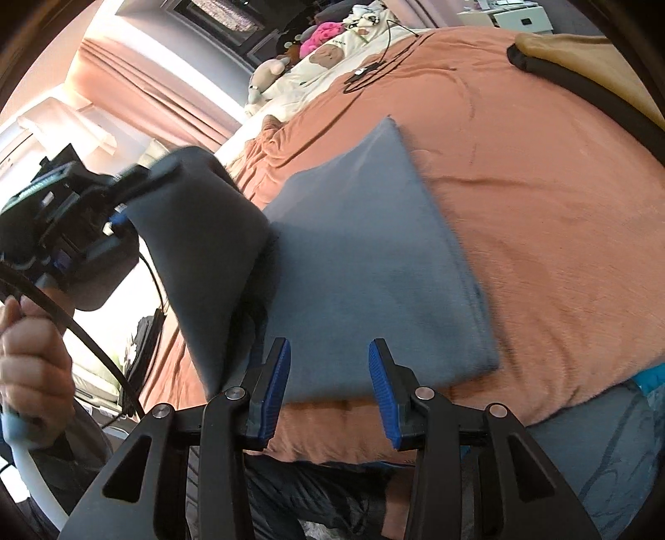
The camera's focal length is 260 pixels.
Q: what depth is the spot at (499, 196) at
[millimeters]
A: Approximately 154 millimeters
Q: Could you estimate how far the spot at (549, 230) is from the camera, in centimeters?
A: Approximately 11.7 centimeters
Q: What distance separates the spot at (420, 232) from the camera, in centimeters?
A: Approximately 17.4 centimeters
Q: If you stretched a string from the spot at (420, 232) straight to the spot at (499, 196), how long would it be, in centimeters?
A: Approximately 6.8 centimeters
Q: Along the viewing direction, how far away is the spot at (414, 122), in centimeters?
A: Approximately 27.4 centimeters
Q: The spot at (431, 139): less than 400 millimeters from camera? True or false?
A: True
